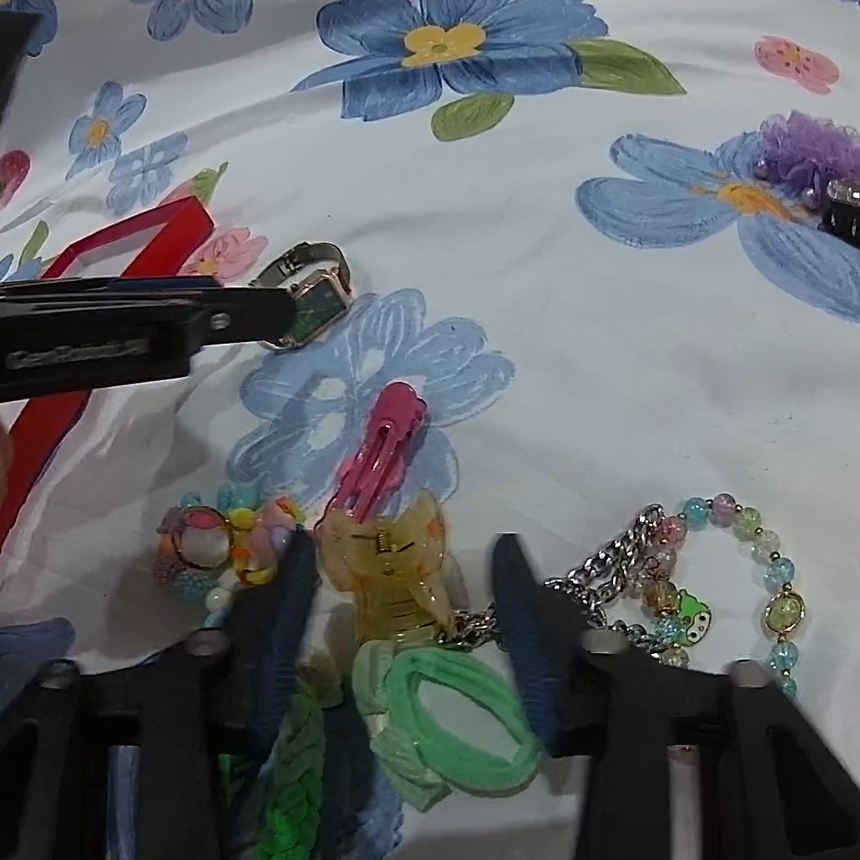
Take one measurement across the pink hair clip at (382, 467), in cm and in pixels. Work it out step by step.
Real size ≈ 1.9 cm
Edges: (354, 453), (404, 478)
Apparent size = √((404 - 354)² + (478 - 453)²) = 56 px
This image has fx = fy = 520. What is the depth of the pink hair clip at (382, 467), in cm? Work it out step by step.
Distance = focal length × real size / apparent size = 520 × 1.9 / 56 = 17.6 cm
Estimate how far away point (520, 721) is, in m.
0.103
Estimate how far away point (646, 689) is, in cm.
6.3
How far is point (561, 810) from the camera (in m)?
0.090
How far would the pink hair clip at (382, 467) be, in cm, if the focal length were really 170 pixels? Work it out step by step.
Distance = focal length × real size / apparent size = 170 × 1.9 / 56 = 5.8 cm
